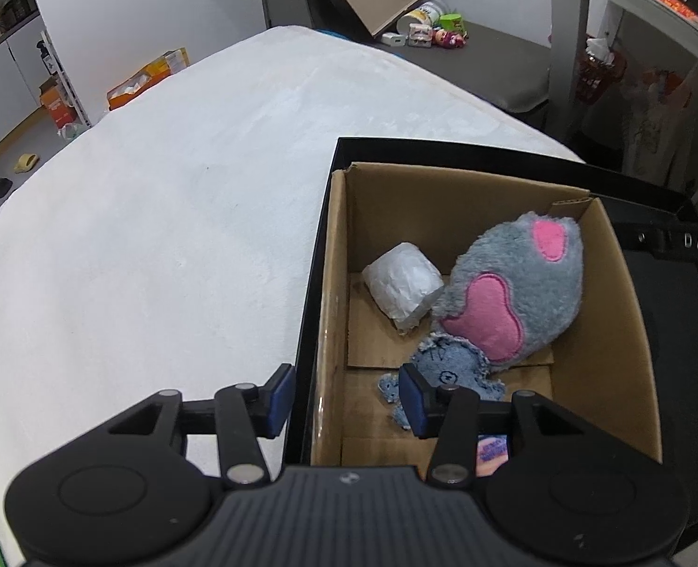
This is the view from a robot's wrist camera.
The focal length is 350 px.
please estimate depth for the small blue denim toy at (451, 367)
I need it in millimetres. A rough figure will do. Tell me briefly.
The depth is 178 mm.

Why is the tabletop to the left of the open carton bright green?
It's white, not green.

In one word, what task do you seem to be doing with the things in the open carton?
Sorting

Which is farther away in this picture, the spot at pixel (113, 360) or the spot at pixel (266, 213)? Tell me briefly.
I think the spot at pixel (266, 213).

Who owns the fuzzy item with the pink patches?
I can't tell who owns it from the photo.

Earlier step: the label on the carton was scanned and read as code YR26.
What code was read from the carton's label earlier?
Code YR26

